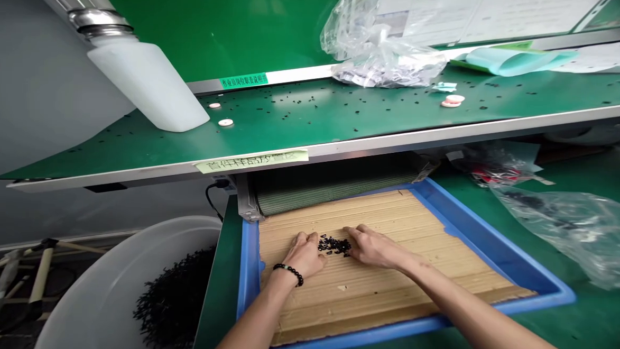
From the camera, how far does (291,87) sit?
0.335m

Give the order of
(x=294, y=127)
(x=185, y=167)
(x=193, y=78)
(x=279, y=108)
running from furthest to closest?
(x=193, y=78) > (x=279, y=108) > (x=294, y=127) > (x=185, y=167)

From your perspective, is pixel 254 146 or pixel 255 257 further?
pixel 255 257

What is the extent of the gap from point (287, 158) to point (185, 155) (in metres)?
0.103

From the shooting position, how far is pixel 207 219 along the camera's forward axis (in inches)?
30.07

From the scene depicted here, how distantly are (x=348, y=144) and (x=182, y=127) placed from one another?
20.2cm

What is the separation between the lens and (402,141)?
0.173m

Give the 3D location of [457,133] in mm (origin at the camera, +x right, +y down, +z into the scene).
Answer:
(144, -53, 175)

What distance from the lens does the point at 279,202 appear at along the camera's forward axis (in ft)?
1.348

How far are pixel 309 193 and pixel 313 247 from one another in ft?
0.510

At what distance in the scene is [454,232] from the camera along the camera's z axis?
46.3 cm

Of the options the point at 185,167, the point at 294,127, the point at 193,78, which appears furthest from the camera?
the point at 193,78

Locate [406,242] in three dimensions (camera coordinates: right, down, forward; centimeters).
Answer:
(24.3, 22.7, 44.2)

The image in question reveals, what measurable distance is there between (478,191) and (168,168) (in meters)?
0.823

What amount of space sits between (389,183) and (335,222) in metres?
0.207

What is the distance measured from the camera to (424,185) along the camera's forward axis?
0.552 m

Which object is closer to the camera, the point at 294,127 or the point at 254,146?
the point at 254,146

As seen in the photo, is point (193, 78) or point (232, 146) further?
point (193, 78)

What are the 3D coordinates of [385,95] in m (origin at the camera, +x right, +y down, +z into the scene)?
(0.112, -0.157, 0.259)

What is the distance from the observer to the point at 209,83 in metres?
0.317

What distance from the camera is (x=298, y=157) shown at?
6.65 inches

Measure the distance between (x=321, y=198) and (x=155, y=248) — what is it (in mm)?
926

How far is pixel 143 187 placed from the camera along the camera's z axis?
2.621 feet
